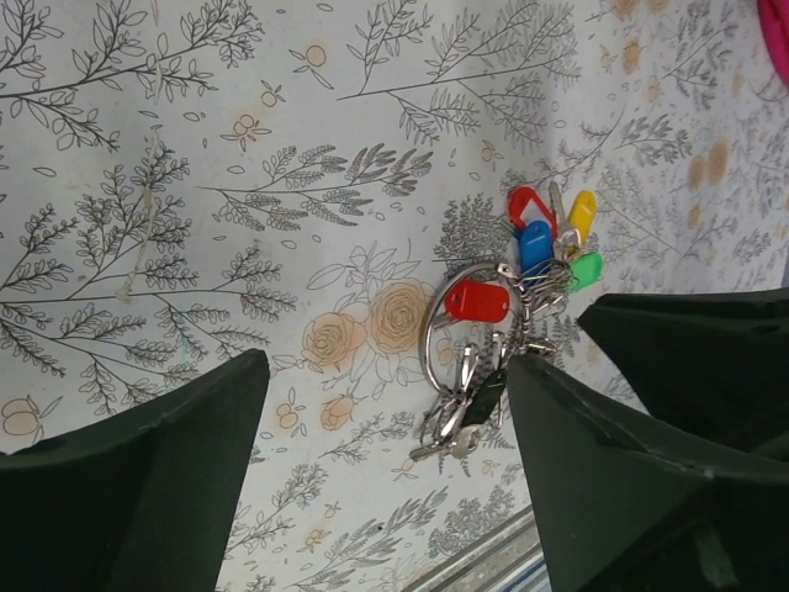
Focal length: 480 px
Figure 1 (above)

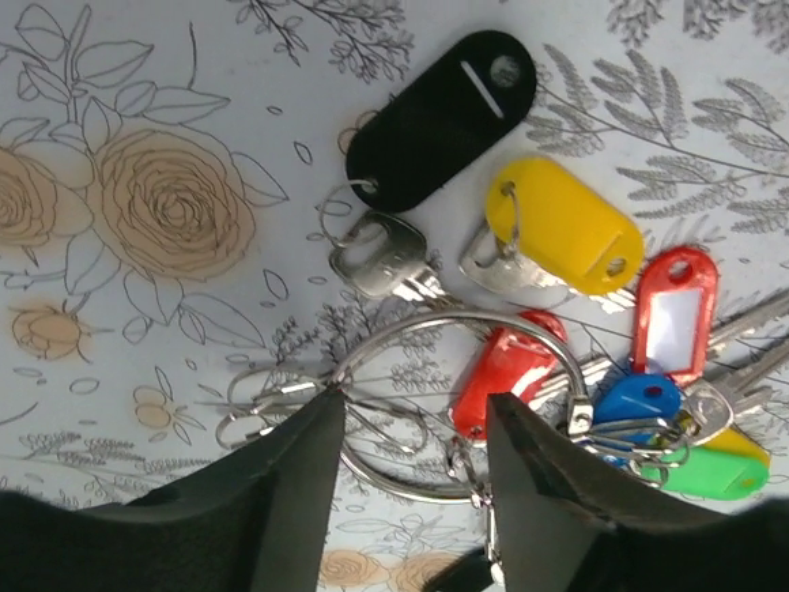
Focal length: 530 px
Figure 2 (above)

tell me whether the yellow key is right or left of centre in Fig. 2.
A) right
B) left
A)
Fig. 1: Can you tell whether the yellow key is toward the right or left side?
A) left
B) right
B)
